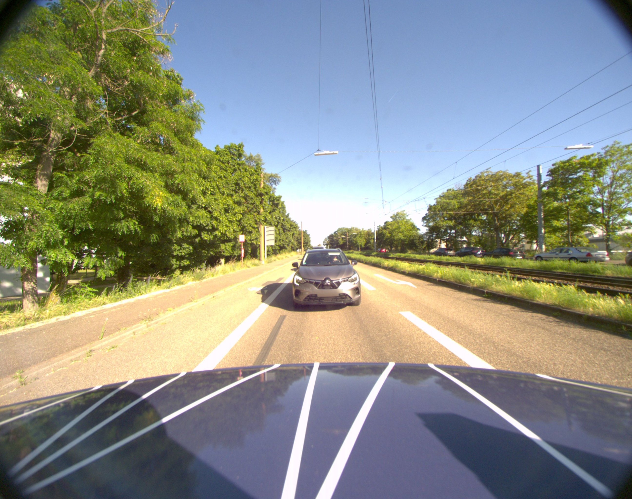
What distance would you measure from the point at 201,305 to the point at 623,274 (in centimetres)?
1732

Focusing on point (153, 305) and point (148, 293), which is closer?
point (153, 305)

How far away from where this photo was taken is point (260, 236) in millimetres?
23902

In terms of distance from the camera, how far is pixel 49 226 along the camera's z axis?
588cm

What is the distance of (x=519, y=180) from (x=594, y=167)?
6004 millimetres

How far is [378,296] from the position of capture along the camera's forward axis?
298 inches

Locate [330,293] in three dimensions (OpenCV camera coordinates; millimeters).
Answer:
(308, 994, 5246)

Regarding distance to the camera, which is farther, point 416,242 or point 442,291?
point 416,242

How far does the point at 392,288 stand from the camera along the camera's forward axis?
29.6ft

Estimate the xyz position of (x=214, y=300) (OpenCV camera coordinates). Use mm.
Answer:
(-3683, 1742, 7949)

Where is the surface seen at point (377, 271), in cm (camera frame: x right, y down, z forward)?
(425, 137, 1562)

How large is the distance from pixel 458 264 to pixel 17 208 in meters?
23.4

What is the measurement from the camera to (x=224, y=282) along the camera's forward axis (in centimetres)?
1191

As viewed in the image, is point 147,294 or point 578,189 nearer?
point 147,294

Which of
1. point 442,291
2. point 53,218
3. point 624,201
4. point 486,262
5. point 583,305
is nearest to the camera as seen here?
point 583,305

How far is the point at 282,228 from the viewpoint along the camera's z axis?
4567 cm

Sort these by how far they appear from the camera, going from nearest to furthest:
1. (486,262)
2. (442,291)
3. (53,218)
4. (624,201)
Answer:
1. (53,218)
2. (442,291)
3. (486,262)
4. (624,201)

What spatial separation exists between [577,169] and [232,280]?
34369mm

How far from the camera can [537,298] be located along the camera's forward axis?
5186 millimetres

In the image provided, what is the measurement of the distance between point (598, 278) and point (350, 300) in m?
12.7

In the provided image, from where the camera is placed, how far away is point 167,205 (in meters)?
5.73

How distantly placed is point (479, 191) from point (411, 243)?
34690 mm

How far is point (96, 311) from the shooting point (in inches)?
253
